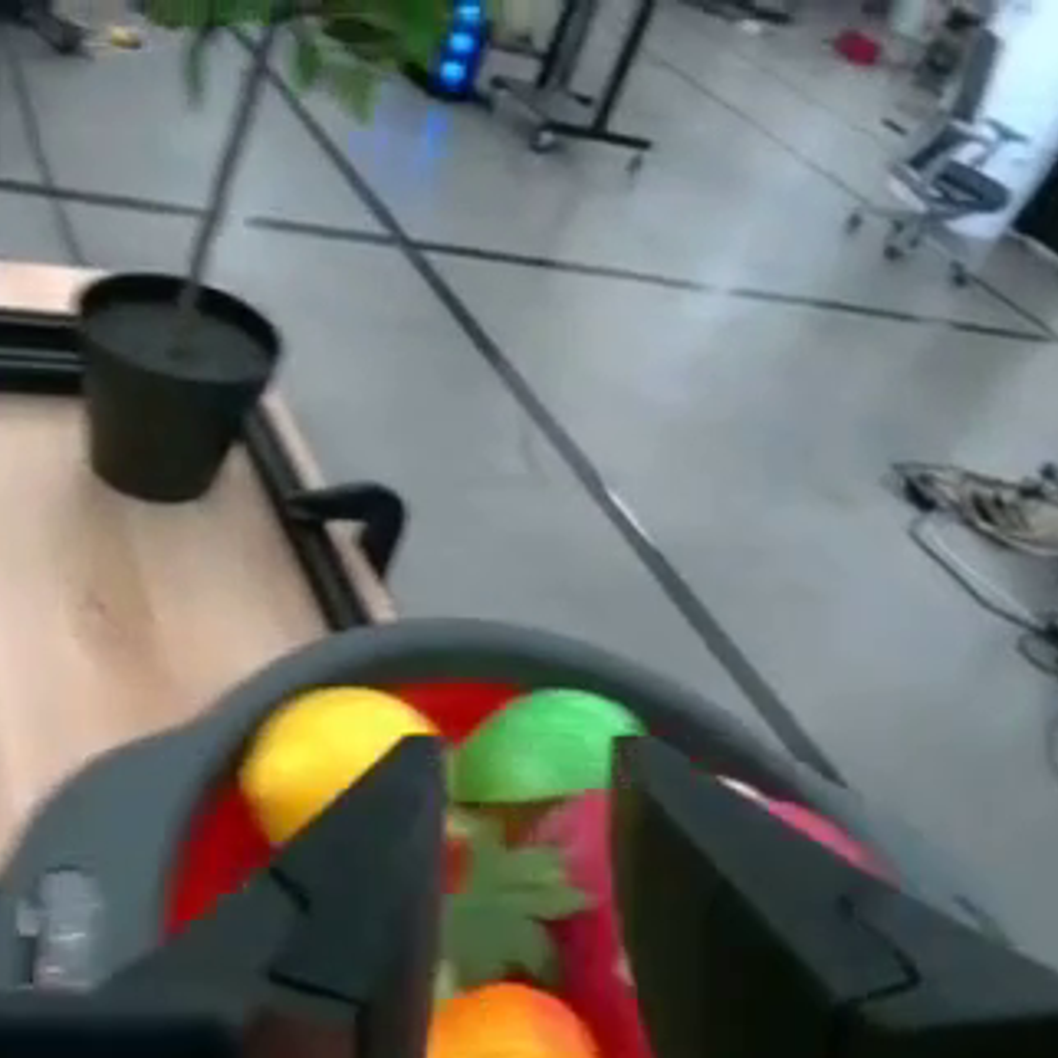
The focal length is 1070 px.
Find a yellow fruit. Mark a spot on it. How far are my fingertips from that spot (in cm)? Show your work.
Where the fingertips would meet: pixel (531, 779), depth ≈ 10.9 cm
Yellow fruit: pixel (320, 740), depth ≈ 23.9 cm
Ahead = object depth - fingertip depth = 23.9 - 10.9 = 13.0 cm
Right of the fingertips ≈ -3.5 cm
Down from the fingertips ≈ 1.4 cm
Distance = sqrt(ahead^2 + right^2 + down^2) = sqrt(13.0^2 + (-3.5)^2 + 1.4^2) = 13.5 cm
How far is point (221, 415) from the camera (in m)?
0.610
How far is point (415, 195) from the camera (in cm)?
378.9
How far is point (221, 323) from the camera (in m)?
0.646
